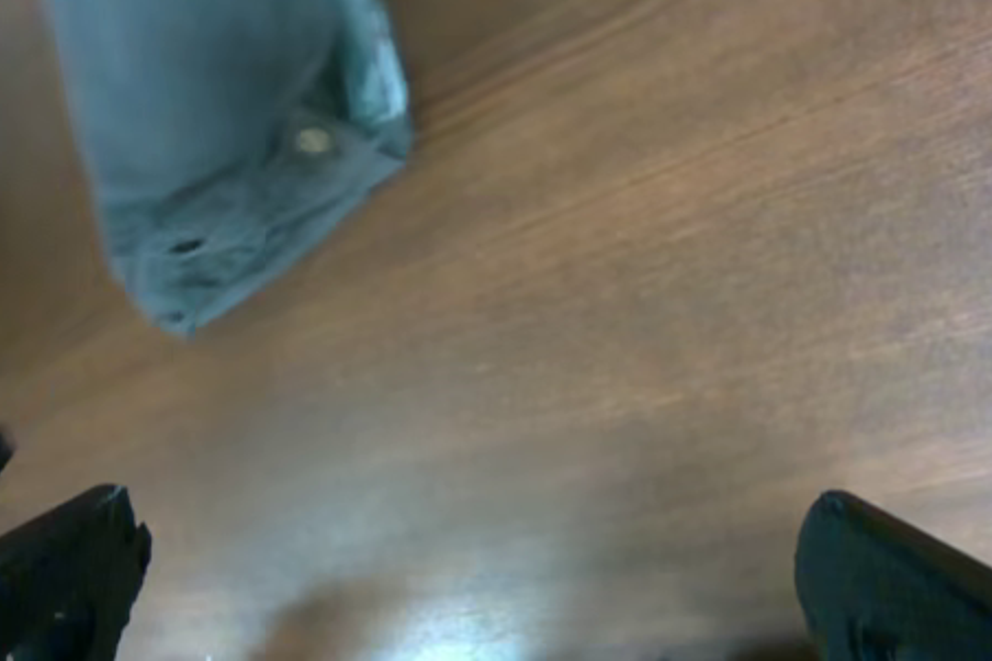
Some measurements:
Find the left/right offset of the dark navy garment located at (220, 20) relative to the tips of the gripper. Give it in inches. 6.1 inches to the left.
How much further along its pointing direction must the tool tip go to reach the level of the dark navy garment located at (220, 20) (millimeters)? 383 millimeters.
